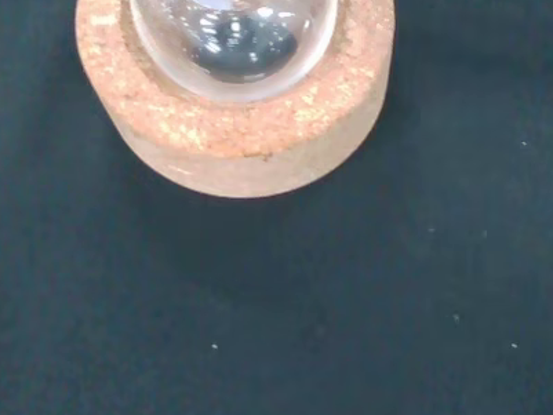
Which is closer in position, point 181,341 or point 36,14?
point 181,341

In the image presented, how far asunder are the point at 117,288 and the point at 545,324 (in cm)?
11.5

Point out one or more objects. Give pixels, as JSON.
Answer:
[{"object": "round-bottom flask", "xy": [233, 6]}]

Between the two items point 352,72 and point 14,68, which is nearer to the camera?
point 352,72

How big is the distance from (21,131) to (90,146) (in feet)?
0.07

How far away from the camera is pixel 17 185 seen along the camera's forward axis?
0.24m

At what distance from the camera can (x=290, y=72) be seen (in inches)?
8.27

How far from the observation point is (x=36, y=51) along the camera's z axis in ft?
0.84

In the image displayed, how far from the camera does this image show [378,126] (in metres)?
0.24

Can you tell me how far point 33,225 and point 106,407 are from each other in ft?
0.18

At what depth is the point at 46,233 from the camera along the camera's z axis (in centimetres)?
23.8

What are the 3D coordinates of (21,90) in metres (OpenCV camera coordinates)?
(-0.074, -0.035, 0.253)

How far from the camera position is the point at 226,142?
0.21m

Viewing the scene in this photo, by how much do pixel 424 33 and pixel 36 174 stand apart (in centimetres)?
12.1

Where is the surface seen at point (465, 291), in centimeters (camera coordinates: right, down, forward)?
(5.1, 2.3, 22.7)

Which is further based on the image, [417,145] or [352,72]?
[417,145]

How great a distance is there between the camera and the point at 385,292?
0.748 ft

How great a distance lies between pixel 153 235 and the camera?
0.776 ft
